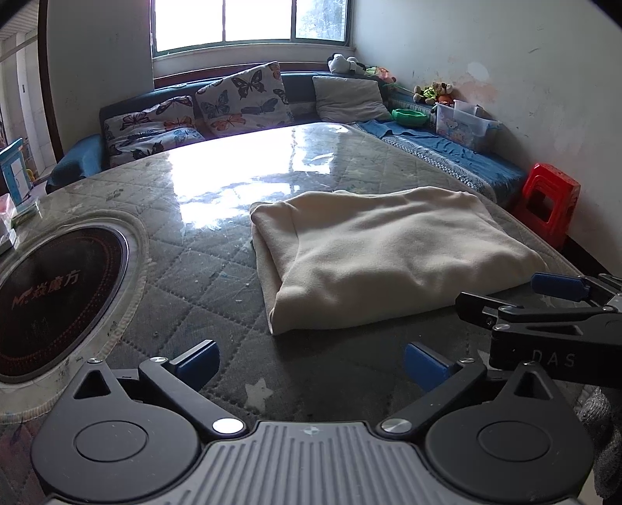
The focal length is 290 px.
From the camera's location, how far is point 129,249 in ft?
0.835

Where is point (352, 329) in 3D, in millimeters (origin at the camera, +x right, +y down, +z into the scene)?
(27, 38, 192)

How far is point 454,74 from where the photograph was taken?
5.366ft

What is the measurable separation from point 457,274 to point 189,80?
2.358 metres

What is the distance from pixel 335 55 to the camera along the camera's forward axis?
1.906 m

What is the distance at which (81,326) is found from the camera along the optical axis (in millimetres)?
179

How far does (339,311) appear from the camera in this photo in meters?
0.181

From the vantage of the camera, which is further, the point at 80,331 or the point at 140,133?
the point at 140,133

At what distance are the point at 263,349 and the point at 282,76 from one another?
2155 mm

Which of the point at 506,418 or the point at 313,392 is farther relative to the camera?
the point at 313,392

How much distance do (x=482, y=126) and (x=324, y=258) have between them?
6.221 feet

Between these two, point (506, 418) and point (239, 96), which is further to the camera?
point (239, 96)

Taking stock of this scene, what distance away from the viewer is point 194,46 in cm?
183.7

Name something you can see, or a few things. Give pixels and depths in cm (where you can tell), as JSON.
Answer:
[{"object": "cream garment", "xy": [389, 253], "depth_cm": 21.1}, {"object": "round dark hob", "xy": [55, 295]}]

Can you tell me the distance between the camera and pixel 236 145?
486 mm

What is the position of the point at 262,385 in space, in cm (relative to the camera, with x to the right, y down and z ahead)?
(-2.9, 6.6, 15.9)

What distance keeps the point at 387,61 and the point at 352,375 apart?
2.962m

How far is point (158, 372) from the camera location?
8.0 centimetres
